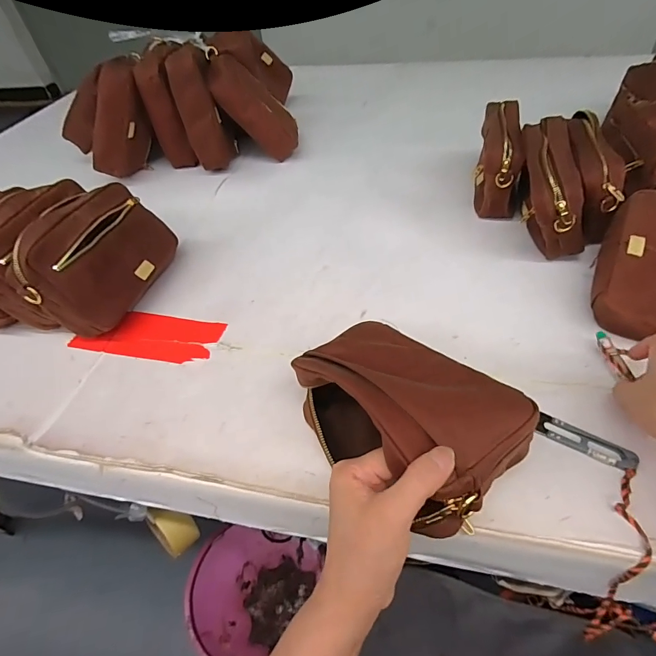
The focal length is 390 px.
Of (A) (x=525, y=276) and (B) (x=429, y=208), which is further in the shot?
(B) (x=429, y=208)

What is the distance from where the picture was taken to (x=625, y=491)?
32.3 centimetres

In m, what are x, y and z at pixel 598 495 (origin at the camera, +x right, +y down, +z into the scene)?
(0.224, 0.139, 0.322)

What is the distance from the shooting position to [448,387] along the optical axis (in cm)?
30.1

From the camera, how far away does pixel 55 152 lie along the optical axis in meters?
1.31

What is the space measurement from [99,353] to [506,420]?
1.513 ft

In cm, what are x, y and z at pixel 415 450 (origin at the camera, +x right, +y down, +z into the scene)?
(5.9, 8.3, 26.2)

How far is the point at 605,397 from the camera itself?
371 millimetres

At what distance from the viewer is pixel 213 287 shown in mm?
543

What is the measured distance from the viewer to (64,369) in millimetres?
465

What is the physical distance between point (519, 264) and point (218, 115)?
61.1cm

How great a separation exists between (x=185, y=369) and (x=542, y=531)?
1.239ft

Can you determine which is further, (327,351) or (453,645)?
(453,645)

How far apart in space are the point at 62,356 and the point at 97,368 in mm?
51

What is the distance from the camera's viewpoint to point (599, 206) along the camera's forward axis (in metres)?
0.50

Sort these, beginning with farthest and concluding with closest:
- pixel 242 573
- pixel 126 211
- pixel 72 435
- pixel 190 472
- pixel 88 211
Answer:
1. pixel 242 573
2. pixel 126 211
3. pixel 88 211
4. pixel 72 435
5. pixel 190 472

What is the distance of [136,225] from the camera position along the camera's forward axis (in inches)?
20.42

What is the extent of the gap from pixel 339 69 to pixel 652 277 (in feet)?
3.13

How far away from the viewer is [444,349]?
439 mm

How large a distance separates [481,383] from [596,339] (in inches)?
7.91

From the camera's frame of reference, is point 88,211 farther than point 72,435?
Yes

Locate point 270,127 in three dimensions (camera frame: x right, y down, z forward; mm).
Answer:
(-113, -397, 770)

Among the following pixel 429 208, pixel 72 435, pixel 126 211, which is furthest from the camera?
pixel 429 208
